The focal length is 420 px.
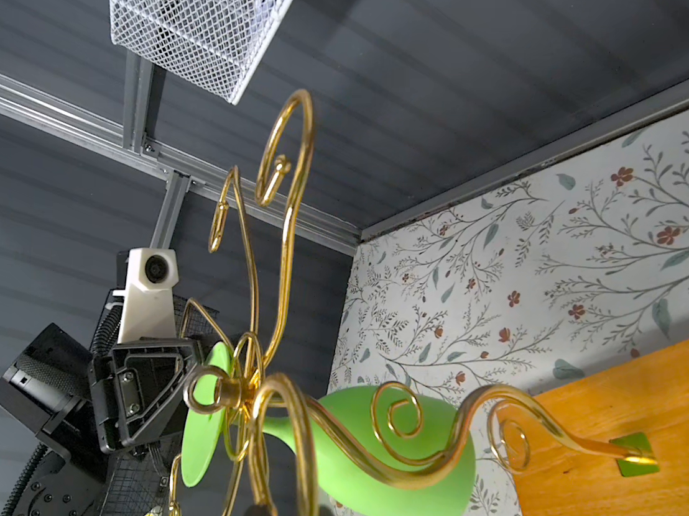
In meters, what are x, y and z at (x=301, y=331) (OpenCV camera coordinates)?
(-0.093, 0.143, 0.848)

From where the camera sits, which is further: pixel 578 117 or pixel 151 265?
pixel 578 117

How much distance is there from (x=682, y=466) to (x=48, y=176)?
85.3 centimetres

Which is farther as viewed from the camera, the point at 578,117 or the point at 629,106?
the point at 578,117

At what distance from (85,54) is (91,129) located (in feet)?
0.555

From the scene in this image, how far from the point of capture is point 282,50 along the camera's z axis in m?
0.487

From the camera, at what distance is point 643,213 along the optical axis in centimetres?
41.0

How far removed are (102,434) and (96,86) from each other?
54.6cm

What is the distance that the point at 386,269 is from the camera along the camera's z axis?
749 mm

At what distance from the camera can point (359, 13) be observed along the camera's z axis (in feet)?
1.404

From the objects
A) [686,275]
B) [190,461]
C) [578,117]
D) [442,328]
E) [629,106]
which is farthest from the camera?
[442,328]

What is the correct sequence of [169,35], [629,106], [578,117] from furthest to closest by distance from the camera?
[578,117] > [629,106] > [169,35]

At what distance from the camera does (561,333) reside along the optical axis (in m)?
0.435

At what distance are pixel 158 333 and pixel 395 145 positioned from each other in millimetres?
430

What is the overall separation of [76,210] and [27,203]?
73mm

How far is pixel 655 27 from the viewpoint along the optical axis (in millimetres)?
404

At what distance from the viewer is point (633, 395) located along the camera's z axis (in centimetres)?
34.3

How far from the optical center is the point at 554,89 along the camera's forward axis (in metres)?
0.484

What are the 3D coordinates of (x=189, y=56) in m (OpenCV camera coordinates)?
(-0.121, -0.145, 0.321)

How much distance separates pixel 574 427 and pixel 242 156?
597 millimetres

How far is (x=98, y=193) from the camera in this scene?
0.698m

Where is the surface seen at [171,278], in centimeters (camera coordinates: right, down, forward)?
(-13.9, 1.6, 31.6)
